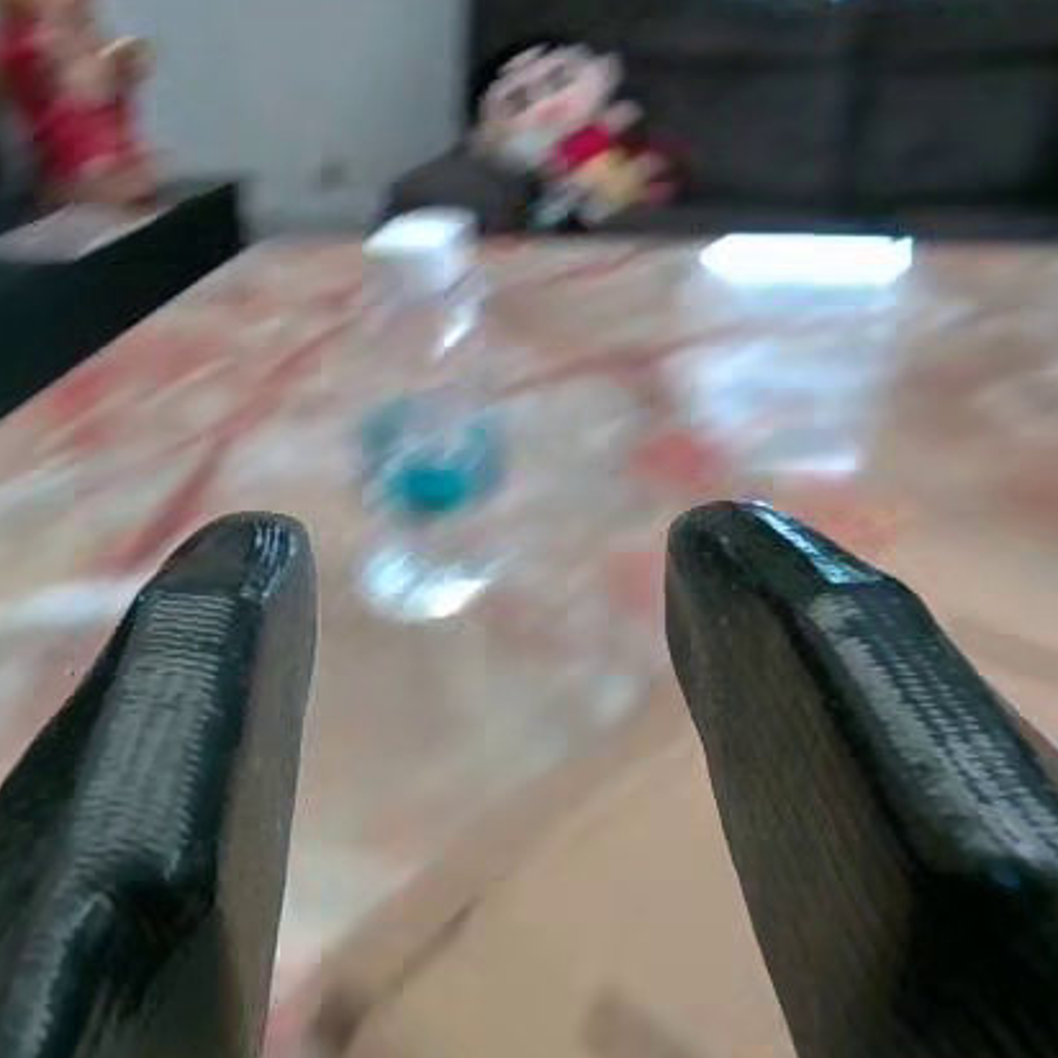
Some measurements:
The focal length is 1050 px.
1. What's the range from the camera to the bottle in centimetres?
35.3
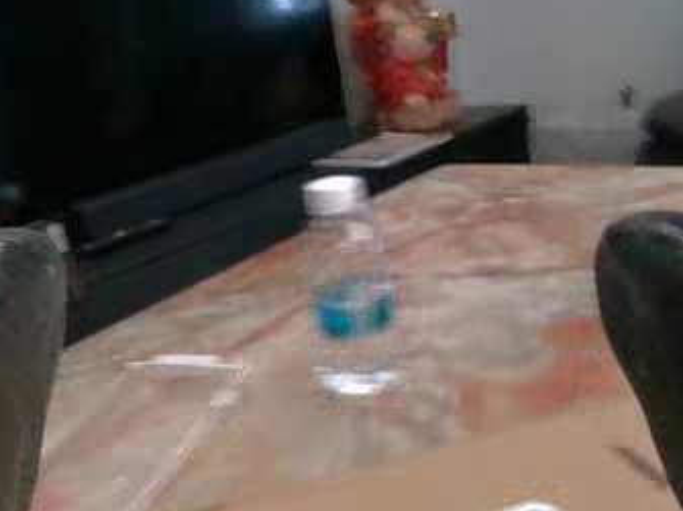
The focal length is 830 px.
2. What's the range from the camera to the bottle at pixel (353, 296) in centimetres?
49.7
